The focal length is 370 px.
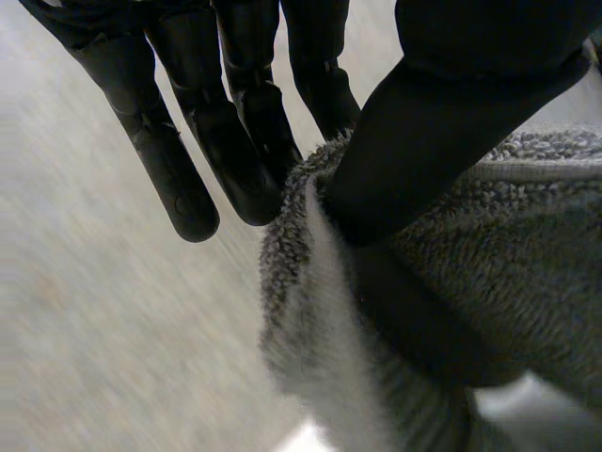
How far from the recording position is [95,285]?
0.53 m

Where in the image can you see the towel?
(489, 265)

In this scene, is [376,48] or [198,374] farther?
[376,48]

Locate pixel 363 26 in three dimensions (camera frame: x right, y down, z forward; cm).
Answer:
(13.2, -43.2, 78.3)

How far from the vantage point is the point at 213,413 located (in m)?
0.56

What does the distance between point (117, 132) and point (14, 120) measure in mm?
135

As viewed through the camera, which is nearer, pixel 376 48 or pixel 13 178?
pixel 13 178

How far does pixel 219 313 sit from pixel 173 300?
73 millimetres

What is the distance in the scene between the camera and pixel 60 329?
51.0cm

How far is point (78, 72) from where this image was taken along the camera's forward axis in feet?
1.88

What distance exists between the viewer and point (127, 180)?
1.885 feet

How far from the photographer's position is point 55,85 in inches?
21.99

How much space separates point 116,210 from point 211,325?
0.752 ft

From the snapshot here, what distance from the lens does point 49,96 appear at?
554 mm

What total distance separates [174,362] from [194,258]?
0.520 ft

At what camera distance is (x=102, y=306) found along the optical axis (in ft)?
1.75

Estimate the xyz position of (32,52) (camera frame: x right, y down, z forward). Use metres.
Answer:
(-0.407, -0.267, 0.553)
